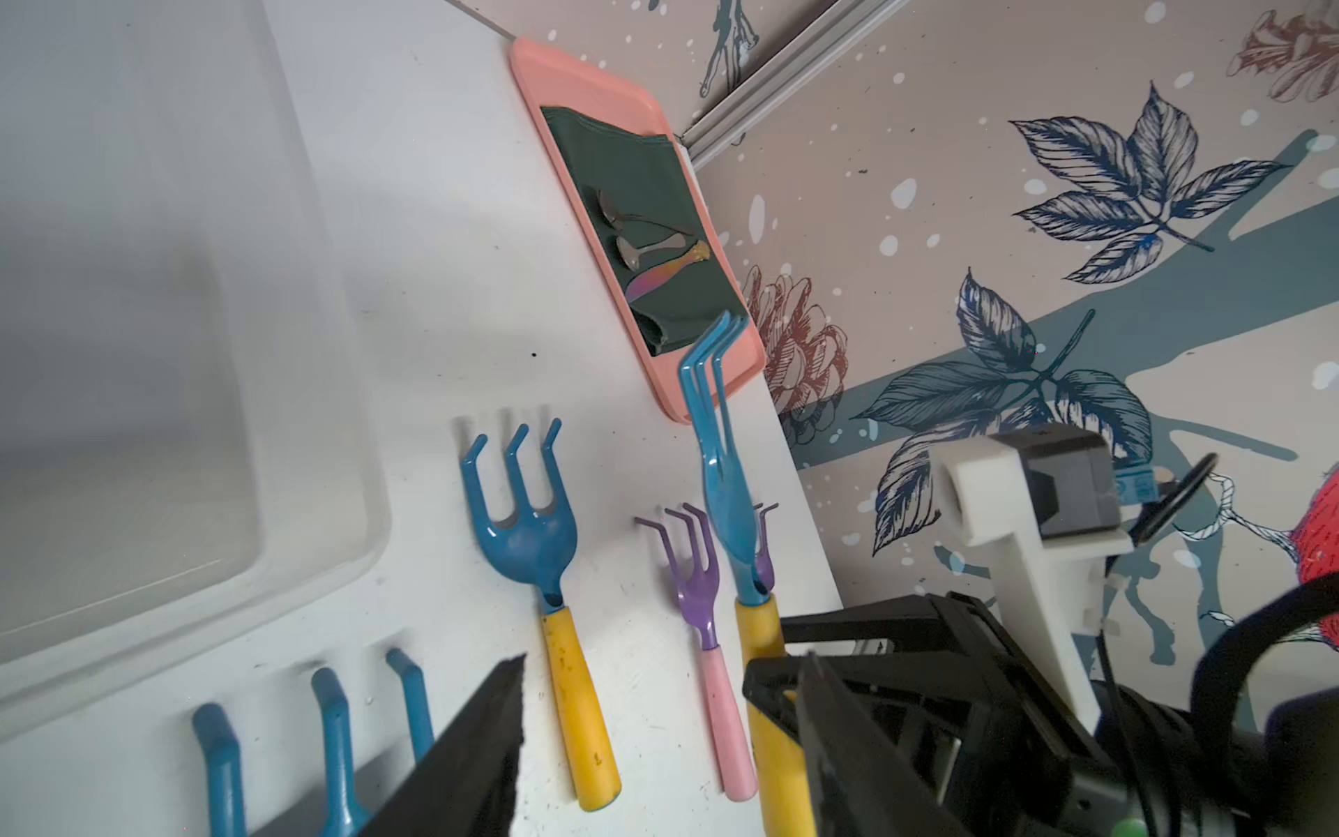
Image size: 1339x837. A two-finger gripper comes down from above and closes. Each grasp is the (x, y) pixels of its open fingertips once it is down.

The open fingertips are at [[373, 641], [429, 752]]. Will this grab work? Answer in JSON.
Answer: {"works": true}

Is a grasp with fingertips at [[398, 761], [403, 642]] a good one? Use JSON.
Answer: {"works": true}

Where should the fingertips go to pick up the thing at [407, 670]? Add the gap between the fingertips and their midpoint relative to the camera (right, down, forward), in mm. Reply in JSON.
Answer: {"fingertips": [[362, 709], [434, 686]], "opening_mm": 32, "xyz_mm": [-121, 125, 217]}

